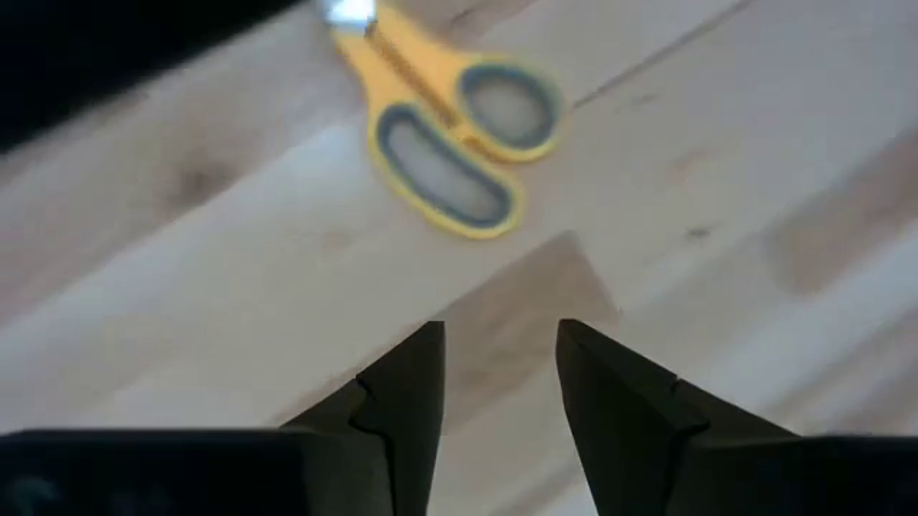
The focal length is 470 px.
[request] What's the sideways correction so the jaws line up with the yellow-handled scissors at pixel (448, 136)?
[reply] Around 0.6 in left.
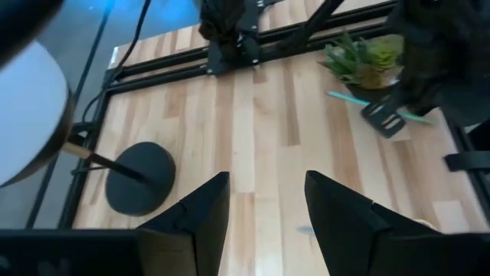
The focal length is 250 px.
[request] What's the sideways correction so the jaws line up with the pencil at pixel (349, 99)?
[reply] Around 7.1 in right.
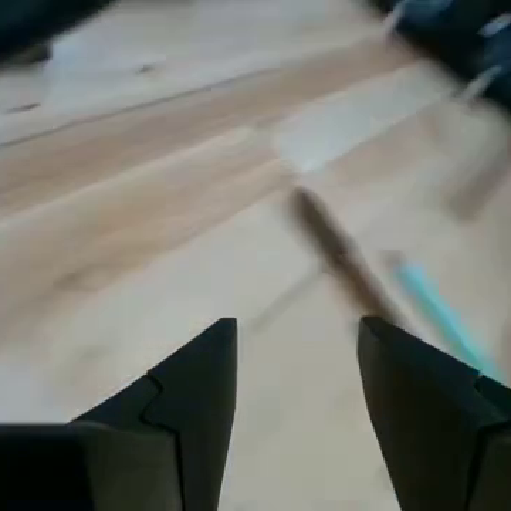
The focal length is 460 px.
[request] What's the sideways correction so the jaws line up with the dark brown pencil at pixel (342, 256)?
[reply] Around 1.2 in right.
